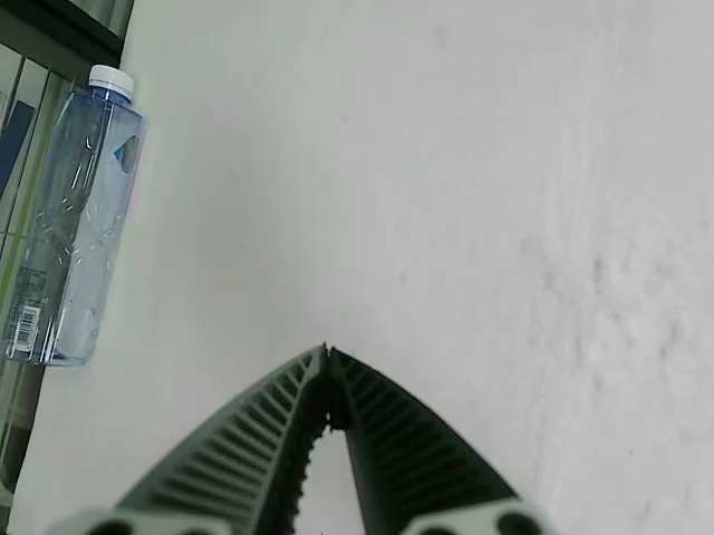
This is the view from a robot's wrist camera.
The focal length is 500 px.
Give me the range from the camera to the spot at <289, 322>. around 14.0 in
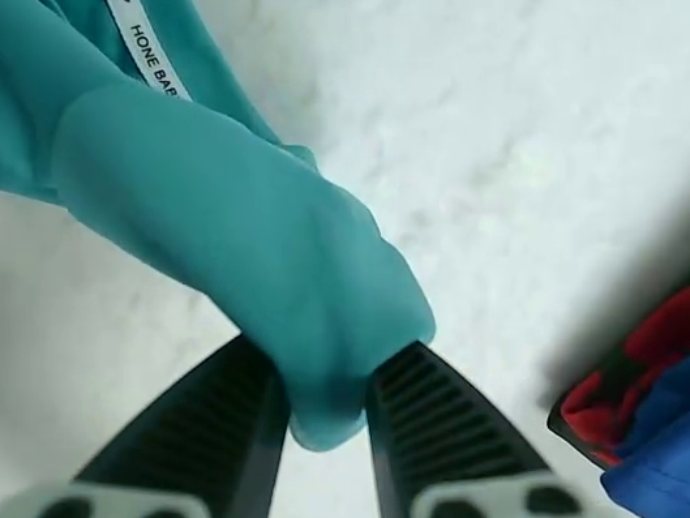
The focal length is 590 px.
Give me the range from the camera to the teal shirt at <221, 218>. around 4.6 in
